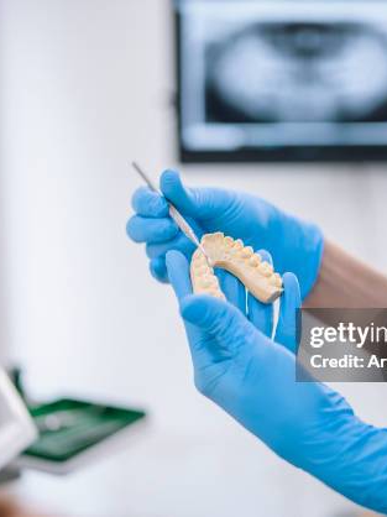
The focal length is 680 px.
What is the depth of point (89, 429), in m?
0.971
